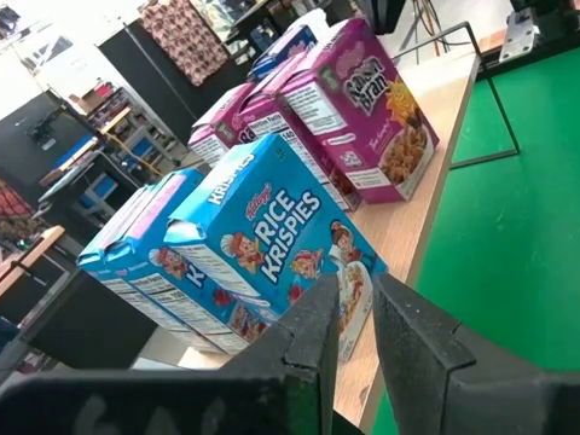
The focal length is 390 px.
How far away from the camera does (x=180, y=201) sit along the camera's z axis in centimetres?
25.1

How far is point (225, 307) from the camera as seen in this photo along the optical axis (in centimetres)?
25.5

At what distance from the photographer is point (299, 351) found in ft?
0.209

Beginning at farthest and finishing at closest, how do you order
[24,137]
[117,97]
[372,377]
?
[117,97] → [24,137] → [372,377]

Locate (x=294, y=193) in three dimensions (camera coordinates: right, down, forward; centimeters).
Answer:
(0.3, -1.3, 20.9)

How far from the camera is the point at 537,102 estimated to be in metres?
0.518

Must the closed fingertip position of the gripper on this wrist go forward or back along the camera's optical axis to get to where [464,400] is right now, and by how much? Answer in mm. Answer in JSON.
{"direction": "back", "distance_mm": 57}

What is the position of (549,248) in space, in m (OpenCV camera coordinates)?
(0.250, 0.030, 0.357)

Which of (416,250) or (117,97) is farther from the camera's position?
(117,97)

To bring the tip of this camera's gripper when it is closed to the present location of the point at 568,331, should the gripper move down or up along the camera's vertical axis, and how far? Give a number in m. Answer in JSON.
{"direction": "down", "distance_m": 0.072}

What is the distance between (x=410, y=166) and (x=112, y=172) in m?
3.374

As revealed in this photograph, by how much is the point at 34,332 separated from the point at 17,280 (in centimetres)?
44.9

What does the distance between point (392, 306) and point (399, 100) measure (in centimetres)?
24.0

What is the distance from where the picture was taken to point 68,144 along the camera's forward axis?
3.185 m

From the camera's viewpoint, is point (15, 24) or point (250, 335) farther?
point (15, 24)

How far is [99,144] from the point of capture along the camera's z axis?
324.2 centimetres

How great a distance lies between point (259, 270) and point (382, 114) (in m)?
0.150

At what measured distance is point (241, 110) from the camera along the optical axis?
1.107 ft

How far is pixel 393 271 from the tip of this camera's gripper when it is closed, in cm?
15.8

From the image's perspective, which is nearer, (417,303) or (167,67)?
(417,303)

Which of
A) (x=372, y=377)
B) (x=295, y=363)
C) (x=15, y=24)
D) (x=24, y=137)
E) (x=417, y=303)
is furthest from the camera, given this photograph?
(x=15, y=24)

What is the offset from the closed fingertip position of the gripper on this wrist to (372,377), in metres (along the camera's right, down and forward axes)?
(0.027, 0.068, 0.103)

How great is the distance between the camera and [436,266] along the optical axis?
0.430 meters

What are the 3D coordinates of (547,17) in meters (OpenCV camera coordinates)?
(0.390, -0.303, 0.561)

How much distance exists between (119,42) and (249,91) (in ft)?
18.033

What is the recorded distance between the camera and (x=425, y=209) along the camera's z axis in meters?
0.281

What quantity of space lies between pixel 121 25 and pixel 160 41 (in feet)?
1.577
